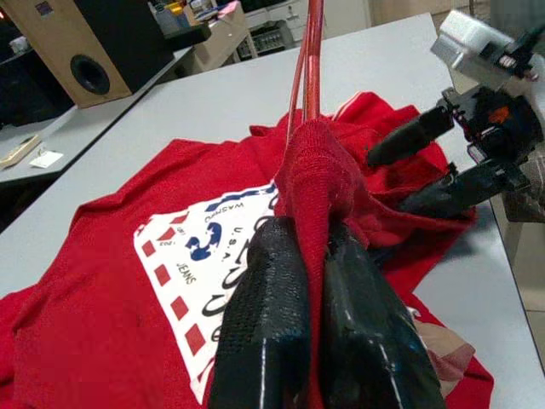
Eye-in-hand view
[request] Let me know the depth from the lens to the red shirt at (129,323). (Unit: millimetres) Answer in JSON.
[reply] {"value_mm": 291}
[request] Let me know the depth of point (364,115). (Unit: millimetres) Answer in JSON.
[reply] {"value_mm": 448}
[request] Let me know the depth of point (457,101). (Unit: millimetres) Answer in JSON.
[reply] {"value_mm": 251}
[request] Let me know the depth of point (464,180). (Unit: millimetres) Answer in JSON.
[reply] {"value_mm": 229}
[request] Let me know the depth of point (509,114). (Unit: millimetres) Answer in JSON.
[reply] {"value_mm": 216}
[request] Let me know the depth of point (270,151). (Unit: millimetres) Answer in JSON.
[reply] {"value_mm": 398}
